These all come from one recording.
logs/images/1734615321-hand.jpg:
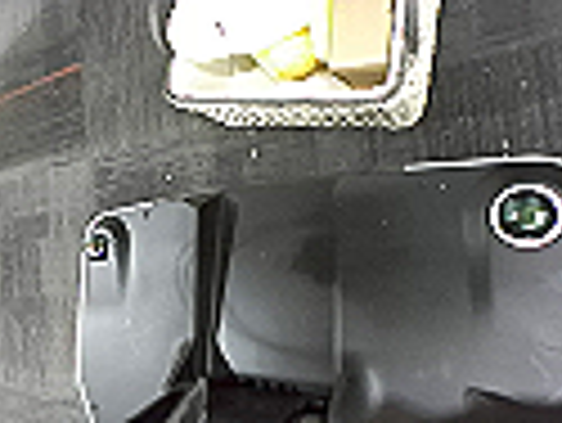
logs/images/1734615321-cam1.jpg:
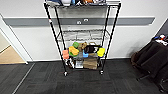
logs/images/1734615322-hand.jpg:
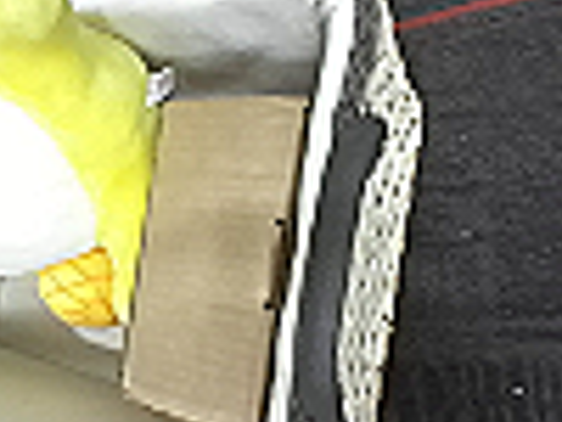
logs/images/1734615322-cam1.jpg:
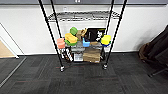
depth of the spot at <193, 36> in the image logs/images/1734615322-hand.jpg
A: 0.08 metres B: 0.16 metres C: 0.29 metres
C
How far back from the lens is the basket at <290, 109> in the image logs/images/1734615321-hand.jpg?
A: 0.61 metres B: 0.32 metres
A
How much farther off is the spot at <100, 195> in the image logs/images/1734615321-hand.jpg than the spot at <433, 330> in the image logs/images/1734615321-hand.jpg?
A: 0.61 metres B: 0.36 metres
A
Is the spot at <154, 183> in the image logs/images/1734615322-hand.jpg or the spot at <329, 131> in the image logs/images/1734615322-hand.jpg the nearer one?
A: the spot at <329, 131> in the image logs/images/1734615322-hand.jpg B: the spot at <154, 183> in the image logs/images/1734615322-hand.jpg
A
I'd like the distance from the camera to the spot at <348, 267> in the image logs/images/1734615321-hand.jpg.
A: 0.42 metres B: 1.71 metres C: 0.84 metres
A
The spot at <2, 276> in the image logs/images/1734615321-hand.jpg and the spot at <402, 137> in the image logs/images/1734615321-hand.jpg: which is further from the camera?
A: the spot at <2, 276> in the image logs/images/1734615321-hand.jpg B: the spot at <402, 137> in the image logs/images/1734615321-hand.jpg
A
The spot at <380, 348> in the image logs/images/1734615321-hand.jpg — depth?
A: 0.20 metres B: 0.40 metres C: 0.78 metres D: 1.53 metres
B
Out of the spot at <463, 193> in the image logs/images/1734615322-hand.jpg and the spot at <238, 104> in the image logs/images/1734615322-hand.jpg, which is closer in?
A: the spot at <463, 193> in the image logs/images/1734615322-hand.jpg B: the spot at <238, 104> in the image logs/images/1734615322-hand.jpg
B
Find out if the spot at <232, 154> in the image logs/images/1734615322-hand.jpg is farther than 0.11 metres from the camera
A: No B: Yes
B
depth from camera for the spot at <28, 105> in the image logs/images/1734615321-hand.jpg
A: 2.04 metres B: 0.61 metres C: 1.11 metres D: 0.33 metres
C
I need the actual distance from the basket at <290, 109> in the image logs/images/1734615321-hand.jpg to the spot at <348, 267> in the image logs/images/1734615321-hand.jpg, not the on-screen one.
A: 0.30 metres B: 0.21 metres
A
